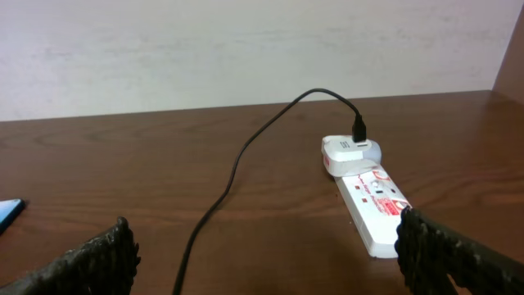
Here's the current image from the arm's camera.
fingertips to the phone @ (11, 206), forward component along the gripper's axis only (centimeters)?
21.3 cm

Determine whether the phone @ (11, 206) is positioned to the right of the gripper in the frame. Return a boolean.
false

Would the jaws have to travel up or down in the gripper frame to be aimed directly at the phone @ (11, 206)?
down

